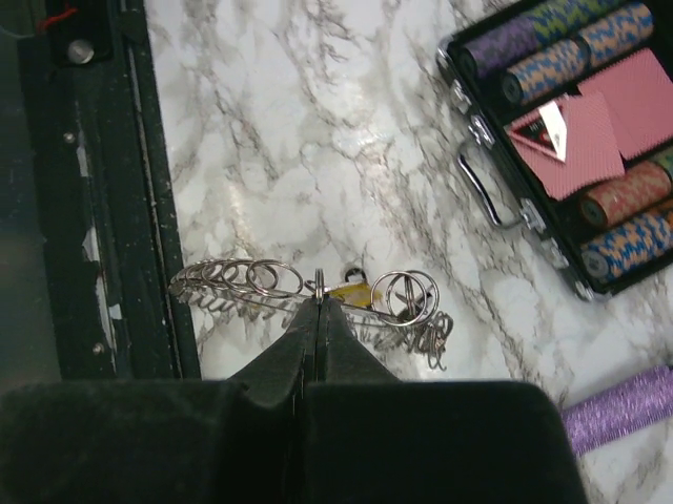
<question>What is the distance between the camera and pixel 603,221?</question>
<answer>Pixel 603,221 sits about 38.3 cm away.</answer>
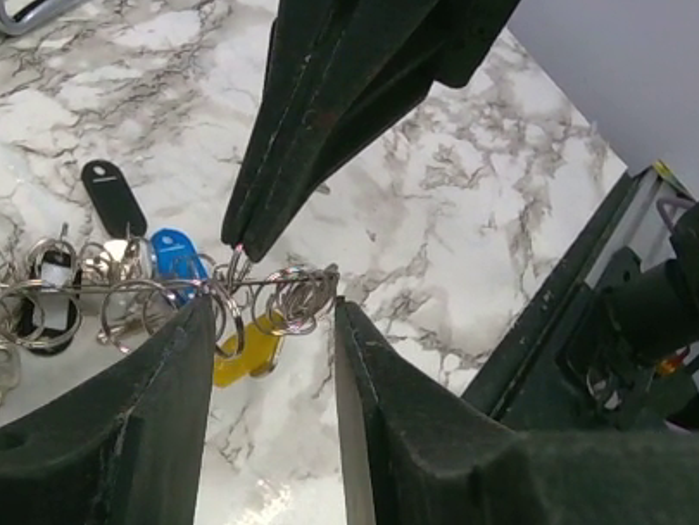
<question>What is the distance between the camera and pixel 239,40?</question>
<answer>Pixel 239,40 sits about 45.2 cm away.</answer>
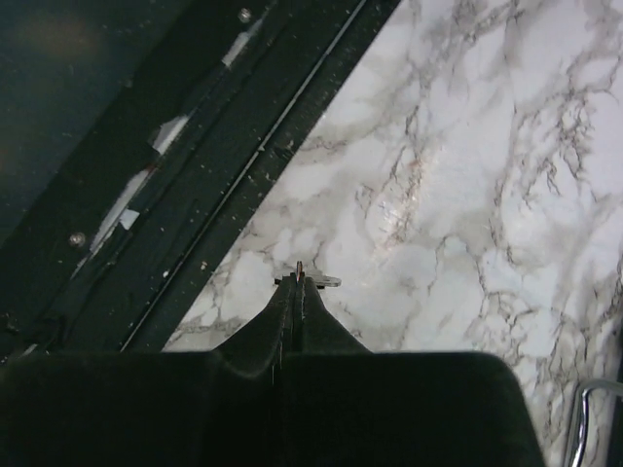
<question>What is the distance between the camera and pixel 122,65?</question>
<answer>Pixel 122,65 sits about 32.6 cm away.</answer>
